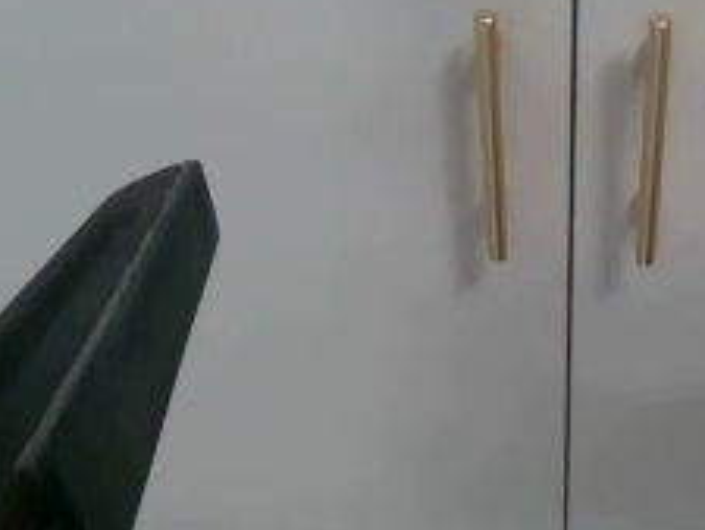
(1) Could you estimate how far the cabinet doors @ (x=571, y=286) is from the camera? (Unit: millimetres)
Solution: I'd say 591 millimetres.
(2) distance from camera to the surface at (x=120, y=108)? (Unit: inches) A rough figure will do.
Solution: Estimated at 22 inches.
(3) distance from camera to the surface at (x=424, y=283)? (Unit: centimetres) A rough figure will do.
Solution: I'd say 61 centimetres.
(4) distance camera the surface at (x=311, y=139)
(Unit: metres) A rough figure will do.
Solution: Depth: 0.55 metres.
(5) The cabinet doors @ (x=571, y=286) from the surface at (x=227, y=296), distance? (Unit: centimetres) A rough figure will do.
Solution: Straight line: 21 centimetres.
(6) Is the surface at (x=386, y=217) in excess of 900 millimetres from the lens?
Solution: no
